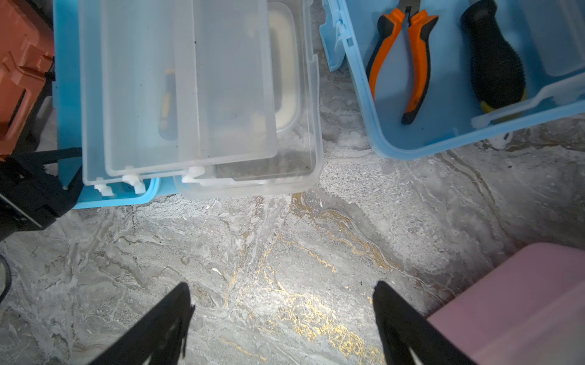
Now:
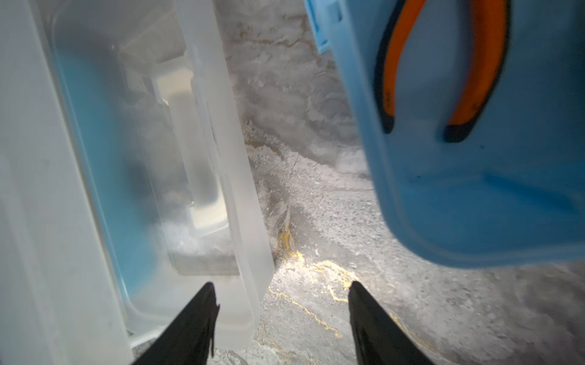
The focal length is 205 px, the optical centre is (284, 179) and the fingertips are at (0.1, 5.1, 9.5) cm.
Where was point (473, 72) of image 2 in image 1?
[415, 86]
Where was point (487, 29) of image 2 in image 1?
[419, 65]
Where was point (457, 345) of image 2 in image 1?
[416, 263]
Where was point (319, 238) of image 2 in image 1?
[323, 193]
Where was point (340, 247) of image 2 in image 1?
[338, 198]
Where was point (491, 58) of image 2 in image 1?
[423, 78]
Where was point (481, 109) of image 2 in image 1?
[419, 105]
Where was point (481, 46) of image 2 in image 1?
[417, 73]
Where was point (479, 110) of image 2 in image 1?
[418, 104]
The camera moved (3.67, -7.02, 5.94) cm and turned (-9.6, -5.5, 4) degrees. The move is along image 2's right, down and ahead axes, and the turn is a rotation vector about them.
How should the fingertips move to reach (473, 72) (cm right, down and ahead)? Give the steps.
In image 1: (415, 86)
Lens distortion: small, but non-square pixels can throw off triangulation
Depth by eye ≈ 10.8 cm
Right of the camera ≈ 10.0 cm
Down from the camera ≈ -5.3 cm
Offset = (right, down, depth) - fingertips = (10.0, -5.3, 10.8) - (0.1, 5.1, 9.5) = (9.9, -10.4, 1.3) cm
Would closing now pinch that exact spot? no
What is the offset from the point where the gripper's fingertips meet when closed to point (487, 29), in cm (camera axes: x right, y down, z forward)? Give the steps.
In image 1: (419, 65)
Lens distortion: small, but non-square pixels can throw off triangulation
Depth by eye ≈ 9.9 cm
Right of the camera ≈ 9.9 cm
Down from the camera ≈ -6.8 cm
Offset = (right, down, depth) - fingertips = (9.9, -6.8, 9.9) - (0.1, 5.1, 9.5) = (9.8, -11.9, 0.4) cm
Would closing now pinch that exact spot? no
